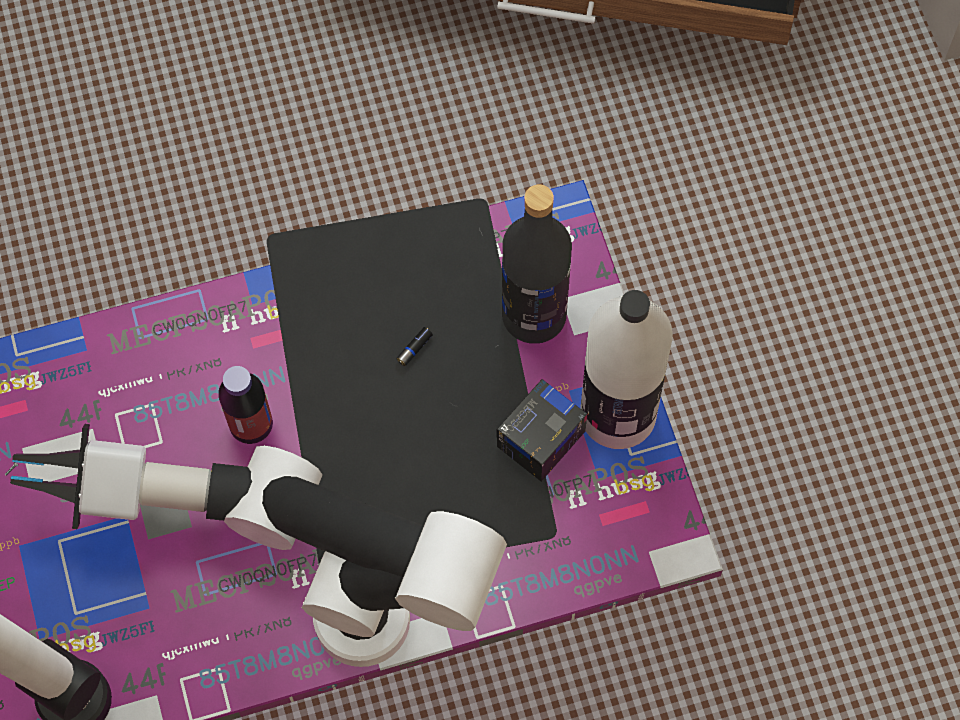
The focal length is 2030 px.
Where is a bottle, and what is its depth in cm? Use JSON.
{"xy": [245, 405], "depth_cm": 222.5}
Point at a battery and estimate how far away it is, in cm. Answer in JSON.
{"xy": [414, 346], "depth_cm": 235.0}
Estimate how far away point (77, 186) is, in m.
3.278
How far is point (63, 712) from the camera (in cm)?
208.8
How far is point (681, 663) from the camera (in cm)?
297.1
